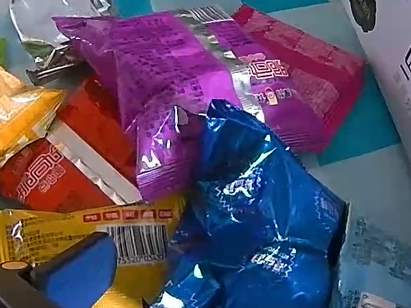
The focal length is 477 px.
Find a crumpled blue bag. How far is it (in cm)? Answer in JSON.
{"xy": [264, 240], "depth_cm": 15.2}
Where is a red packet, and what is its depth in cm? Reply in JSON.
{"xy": [59, 170], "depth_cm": 18.6}
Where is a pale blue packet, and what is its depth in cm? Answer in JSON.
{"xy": [379, 285], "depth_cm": 17.3}
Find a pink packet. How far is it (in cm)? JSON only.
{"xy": [308, 74], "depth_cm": 24.6}
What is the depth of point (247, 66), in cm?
20.5
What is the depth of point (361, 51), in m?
0.28
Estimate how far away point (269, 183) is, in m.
0.16
